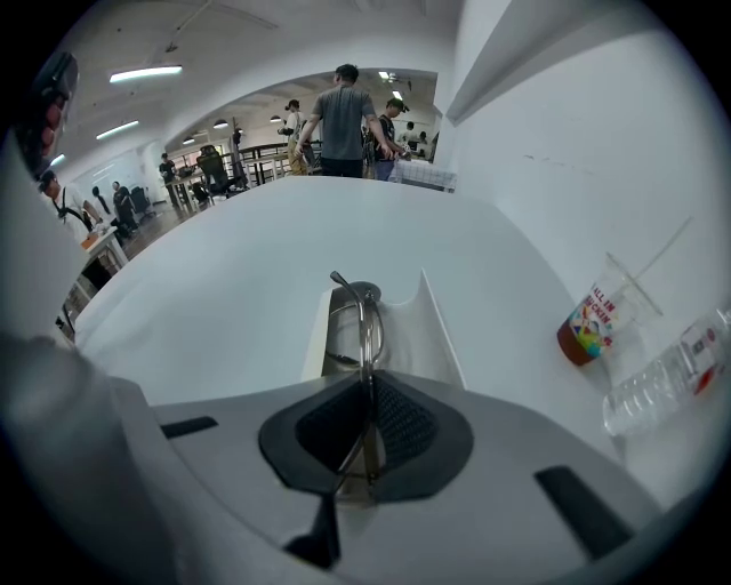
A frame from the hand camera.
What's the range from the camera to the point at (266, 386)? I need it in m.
0.119 m
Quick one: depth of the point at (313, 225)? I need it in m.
0.329 m
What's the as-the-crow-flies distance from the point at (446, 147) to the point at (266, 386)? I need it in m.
3.020 m
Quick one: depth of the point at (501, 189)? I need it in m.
0.565 m
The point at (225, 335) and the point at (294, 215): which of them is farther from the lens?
The point at (294, 215)
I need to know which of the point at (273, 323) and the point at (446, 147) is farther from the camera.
The point at (446, 147)
